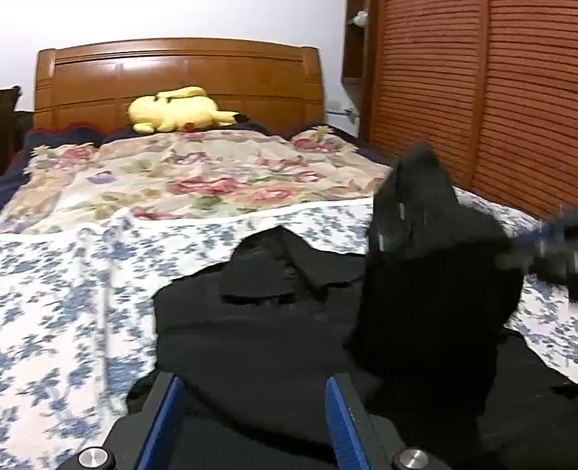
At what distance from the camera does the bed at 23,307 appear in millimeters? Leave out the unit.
406
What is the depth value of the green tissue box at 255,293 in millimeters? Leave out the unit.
can't see any green tissue box
